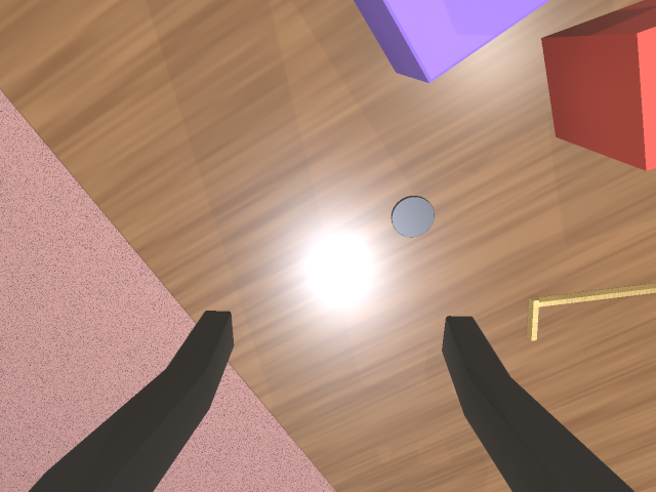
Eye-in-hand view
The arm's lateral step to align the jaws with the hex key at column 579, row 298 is 4.8 inches to the right.
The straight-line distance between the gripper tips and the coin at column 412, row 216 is 3.2 inches.
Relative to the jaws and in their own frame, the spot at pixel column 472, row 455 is 3.2 inches to the right, 5.5 inches down and 3.2 inches forward.
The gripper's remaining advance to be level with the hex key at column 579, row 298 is 3.0 inches.
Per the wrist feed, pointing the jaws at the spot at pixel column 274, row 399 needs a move down.
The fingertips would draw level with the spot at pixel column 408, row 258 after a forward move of 3.0 inches.
